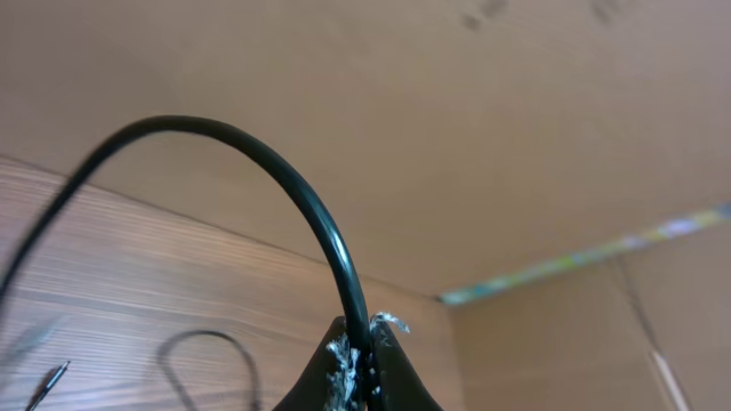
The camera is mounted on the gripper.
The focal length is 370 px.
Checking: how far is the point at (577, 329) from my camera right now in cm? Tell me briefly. Roughly 80.5 cm.
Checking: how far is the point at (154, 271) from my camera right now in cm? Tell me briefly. Roughly 55.5 cm.
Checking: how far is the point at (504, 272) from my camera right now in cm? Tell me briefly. Roughly 91.6 cm.
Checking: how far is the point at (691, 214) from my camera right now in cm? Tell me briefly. Roughly 72.3 cm.
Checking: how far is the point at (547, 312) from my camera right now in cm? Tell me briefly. Roughly 86.0 cm.
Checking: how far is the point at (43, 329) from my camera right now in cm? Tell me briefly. Roughly 43.8 cm.
